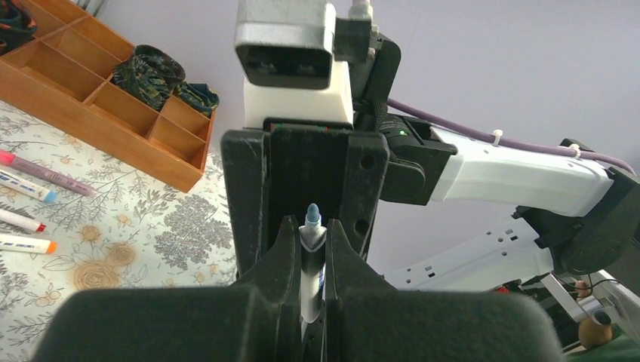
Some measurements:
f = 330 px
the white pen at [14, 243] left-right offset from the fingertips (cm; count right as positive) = -27.3
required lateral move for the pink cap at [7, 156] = left
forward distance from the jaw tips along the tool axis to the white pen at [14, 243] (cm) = 6.2
